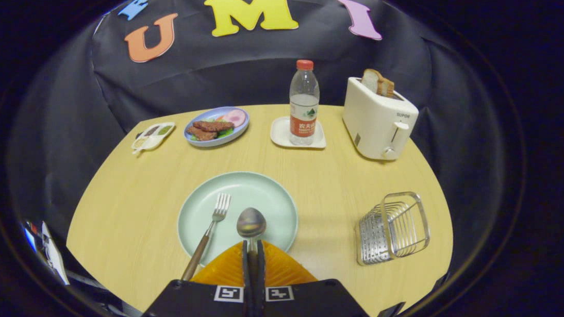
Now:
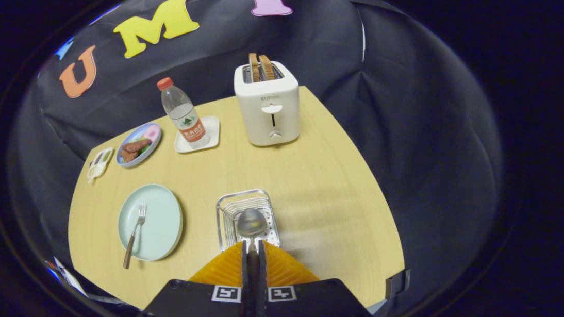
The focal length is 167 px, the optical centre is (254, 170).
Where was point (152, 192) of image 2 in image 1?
[246, 181]
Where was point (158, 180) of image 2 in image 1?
[250, 169]
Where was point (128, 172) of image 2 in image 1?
[198, 152]
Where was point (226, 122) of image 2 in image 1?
[328, 127]
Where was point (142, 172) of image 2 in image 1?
[221, 156]
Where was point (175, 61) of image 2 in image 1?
[266, 54]
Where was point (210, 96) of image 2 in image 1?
hidden
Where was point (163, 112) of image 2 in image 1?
[241, 103]
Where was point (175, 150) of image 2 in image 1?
[272, 141]
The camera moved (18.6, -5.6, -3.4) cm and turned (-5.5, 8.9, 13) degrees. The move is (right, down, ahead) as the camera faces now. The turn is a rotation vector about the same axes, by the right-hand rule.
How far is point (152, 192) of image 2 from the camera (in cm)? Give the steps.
Match in image 1: (246, 181)
Lens distortion: too large to triangulate
Depth by eye ≈ 34.9 cm
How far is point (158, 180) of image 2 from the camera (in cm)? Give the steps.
Match in image 1: (250, 169)
Lens distortion: too large to triangulate
Depth by eye ≈ 38.6 cm
